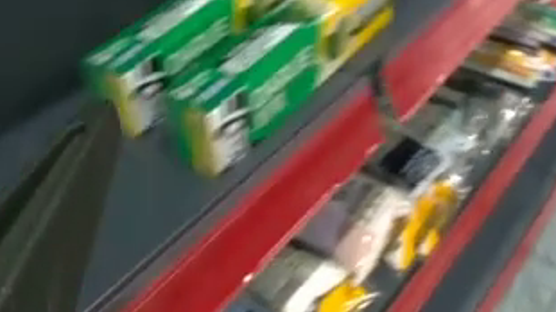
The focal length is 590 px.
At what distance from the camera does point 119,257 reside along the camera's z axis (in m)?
0.29

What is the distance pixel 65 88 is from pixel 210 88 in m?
0.15

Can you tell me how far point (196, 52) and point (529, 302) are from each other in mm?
1159

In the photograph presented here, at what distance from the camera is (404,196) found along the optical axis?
2.420 feet

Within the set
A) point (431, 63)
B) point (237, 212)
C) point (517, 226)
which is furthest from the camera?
point (517, 226)

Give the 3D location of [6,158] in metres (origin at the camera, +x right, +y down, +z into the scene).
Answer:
(-0.163, 0.002, 0.368)

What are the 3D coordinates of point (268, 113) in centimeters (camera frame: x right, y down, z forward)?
(-0.4, -2.4, 33.7)

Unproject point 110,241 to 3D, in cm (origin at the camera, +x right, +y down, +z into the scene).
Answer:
(-8.2, 4.3, 30.2)

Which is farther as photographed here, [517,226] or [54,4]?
[517,226]

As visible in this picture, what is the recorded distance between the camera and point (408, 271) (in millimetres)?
752

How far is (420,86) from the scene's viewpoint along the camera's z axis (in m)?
0.41

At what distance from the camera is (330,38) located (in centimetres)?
36.0

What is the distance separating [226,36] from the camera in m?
0.38

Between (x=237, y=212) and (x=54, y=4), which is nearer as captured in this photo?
(x=237, y=212)

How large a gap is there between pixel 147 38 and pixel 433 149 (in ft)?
1.66

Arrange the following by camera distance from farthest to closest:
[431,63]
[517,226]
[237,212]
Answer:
[517,226]
[431,63]
[237,212]

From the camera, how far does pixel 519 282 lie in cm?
130.8

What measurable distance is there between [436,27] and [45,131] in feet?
0.89

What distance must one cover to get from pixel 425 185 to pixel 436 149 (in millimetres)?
54

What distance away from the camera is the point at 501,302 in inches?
50.28

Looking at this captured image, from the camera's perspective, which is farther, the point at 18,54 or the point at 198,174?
the point at 18,54

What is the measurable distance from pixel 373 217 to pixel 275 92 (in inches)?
16.68

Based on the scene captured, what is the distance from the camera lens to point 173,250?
0.971 ft
